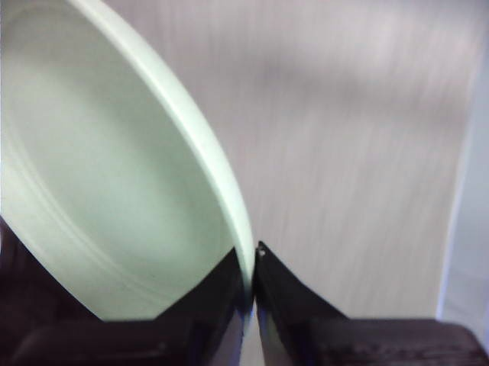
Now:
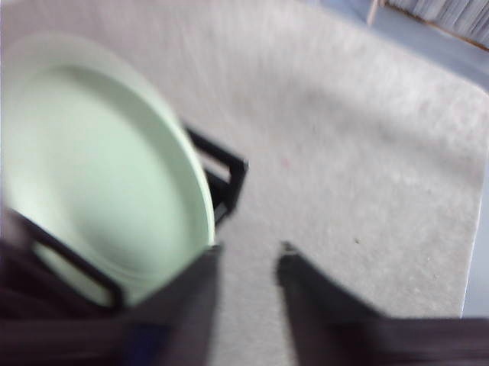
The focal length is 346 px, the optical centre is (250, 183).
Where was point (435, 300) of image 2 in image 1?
[408, 277]
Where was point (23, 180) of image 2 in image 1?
out of view
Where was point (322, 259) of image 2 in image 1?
[283, 252]
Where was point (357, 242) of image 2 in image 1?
[320, 227]
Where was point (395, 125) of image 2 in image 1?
[362, 93]
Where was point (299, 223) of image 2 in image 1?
[258, 217]
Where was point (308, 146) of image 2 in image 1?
[266, 133]
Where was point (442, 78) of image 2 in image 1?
[415, 32]
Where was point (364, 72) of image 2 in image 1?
[326, 41]
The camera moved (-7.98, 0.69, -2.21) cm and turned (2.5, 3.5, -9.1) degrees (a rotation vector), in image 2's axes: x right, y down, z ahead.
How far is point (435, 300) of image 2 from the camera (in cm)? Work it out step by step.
Match in image 1: (408, 277)
Lens distortion: small
Corrected for the turn = (408, 277) rotated by (-2.5, -3.5, 9.1) degrees = (368, 313)
Parallax in x = 368 - 435 = -67 px
Pixels from centre = 368 - 250 = 118 px
Depth = (focal length * move right - pixels from centre * move ahead) / parallax = (346 * (-7.98) - 118 * (-2.21)) / (-67) = (-2761.08 - (-260.78)) / (-67) = -2500.3 / (-67) = 37.3 cm
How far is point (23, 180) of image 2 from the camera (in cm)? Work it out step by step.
Match in image 1: out of view, so can't triangulate
Depth by eye ≈ 29.4 cm
